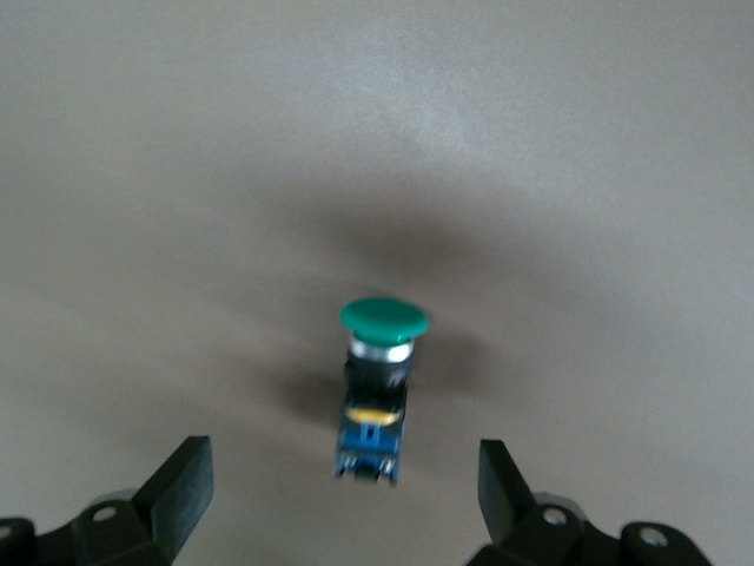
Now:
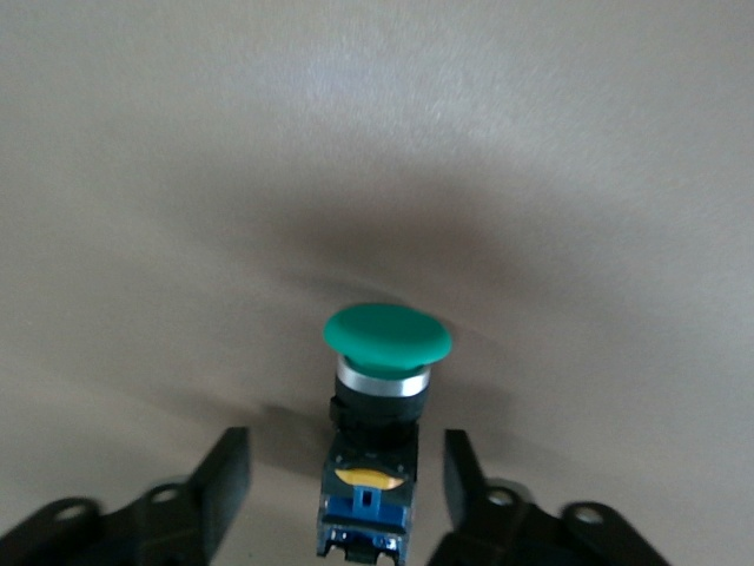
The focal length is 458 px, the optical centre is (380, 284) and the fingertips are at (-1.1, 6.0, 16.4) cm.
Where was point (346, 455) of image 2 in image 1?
[355, 401]
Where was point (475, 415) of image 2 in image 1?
[452, 366]
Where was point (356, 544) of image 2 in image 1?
[363, 468]
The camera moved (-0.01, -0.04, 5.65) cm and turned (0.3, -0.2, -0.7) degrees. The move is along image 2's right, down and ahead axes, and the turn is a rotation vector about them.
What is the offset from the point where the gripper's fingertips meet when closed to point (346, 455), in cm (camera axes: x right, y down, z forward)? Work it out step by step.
Same point in image 1: (355, 401)
Lens distortion: small
Without the rotation = (355, 401) rotated by (-0.3, 0.2, 0.7) degrees = (355, 403)
Shift in y = 403 - 455 = -52 px
Pixels from centre = 403 - 284 = 119 px
Depth = (focal length × move down - pixels from centre × move ahead) / shift = (458 × (-0.04) - 119 × 5.65) / (-52) = (-18.32 - 672.35) / (-52) = -690.67 / (-52) = 13.3 cm
Right of the camera = (x - centre x) × depth / focal length = (346 - 380) × 13.3 / 458 = -1.0 cm
Down from the camera = (y - centre y) × depth / focal length = (455 - 284) × 13.3 / 458 = 5.0 cm
From the fingertips = (right, down, depth) - fingertips = (-1.0, 5.0, 13.3) - (-1.1, 6.0, 16.4) = (0.1, -1.0, -3.1) cm
Would the fingertips close on that exact spot? maybe
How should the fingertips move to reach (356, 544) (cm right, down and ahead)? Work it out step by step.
Same point in image 1: (363, 468)
Lens distortion: small
Without the rotation = (363, 468) rotated by (-0.3, 0.2, 0.7) degrees = (362, 471)
Shift in y = 471 - 544 = -73 px
Pixels from centre = 471 - 284 = 187 px
Depth = (focal length × move down - pixels from centre × move ahead) / shift = (458 × (-0.04) - 187 × 5.65) / (-73) = (-18.32 - 1056.55) / (-73) = -1074.87 / (-73) = 14.7 cm
Right of the camera = (x - centre x) × depth / focal length = (356 - 380) × 14.7 / 458 = -0.8 cm
Down from the camera = (y - centre y) × depth / focal length = (544 - 284) × 14.7 / 458 = 8.3 cm
From the fingertips = (right, down, depth) - fingertips = (-0.8, 8.3, 14.7) - (-1.1, 6.0, 16.4) = (0.3, 2.3, -1.7) cm
Would the fingertips close on that exact spot? no
